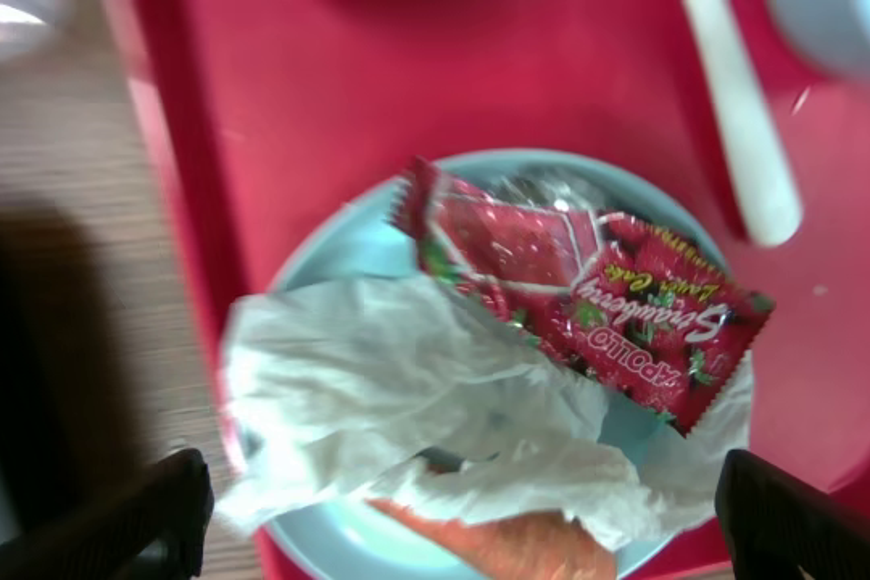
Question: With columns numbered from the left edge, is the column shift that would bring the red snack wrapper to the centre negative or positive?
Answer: negative

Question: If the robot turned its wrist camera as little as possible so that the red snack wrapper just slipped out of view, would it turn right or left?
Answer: left

